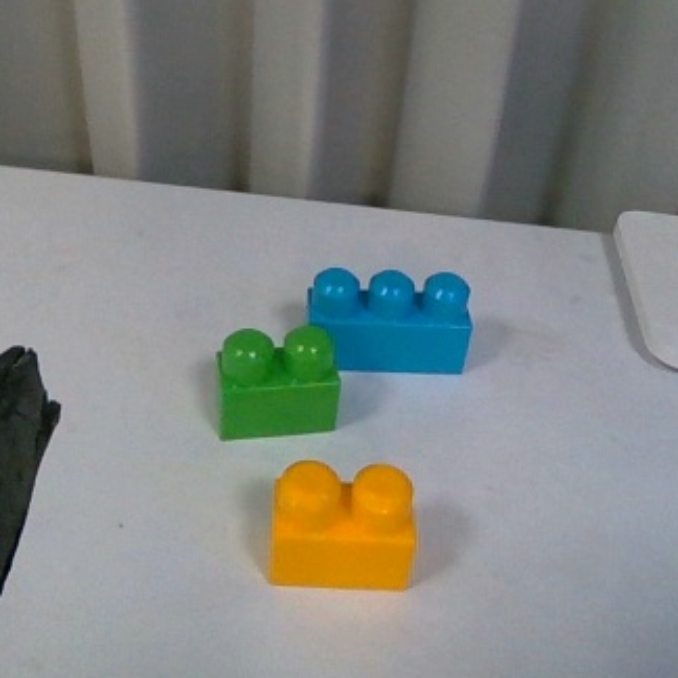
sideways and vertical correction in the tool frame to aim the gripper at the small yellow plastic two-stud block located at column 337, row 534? right: 0.3 in / down: 9.0 in
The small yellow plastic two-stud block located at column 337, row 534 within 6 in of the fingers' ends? no
